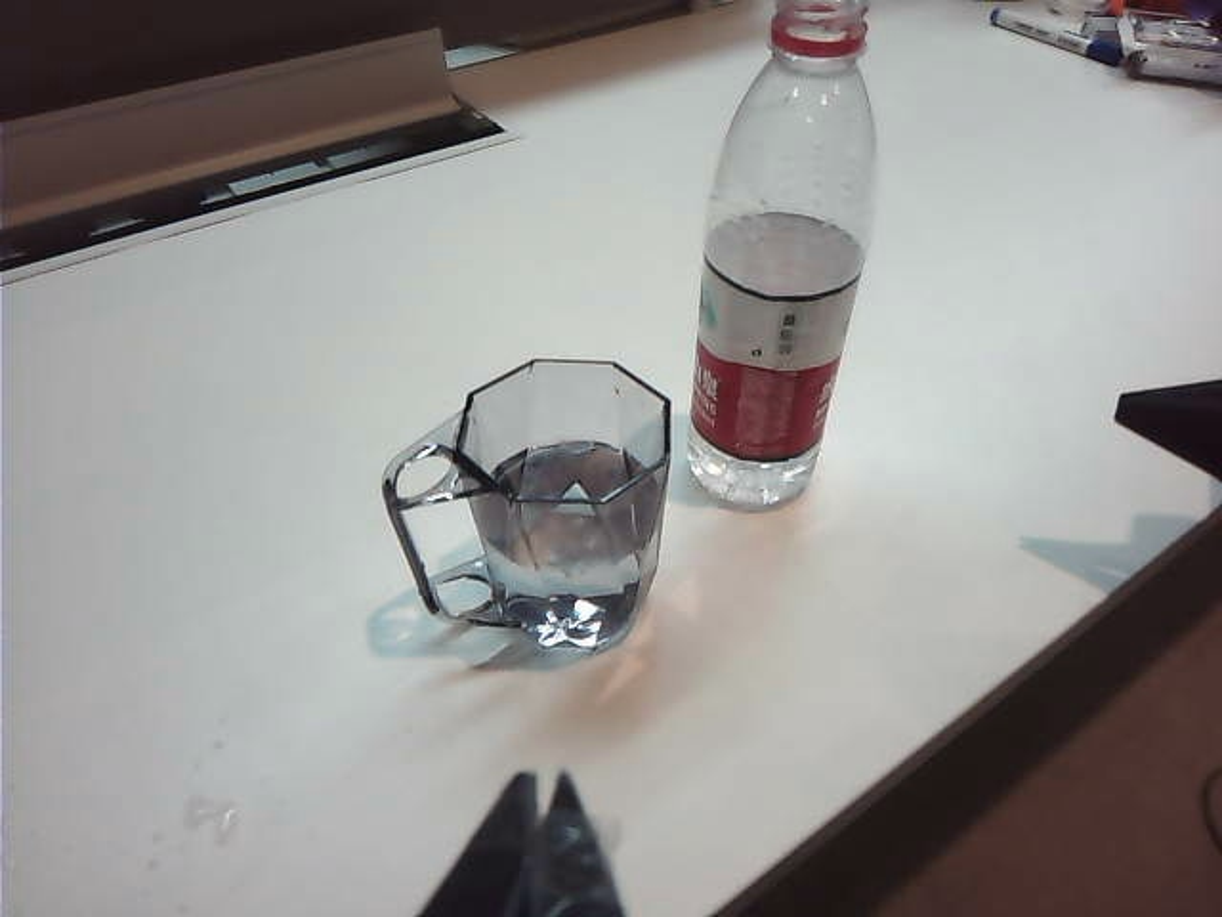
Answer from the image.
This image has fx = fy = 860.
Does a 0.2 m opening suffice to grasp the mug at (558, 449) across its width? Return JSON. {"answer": true}
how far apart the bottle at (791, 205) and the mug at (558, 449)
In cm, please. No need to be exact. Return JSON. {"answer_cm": 13}
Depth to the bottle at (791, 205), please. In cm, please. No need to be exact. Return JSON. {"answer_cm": 32}
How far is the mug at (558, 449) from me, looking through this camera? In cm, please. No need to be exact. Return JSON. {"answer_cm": 36}
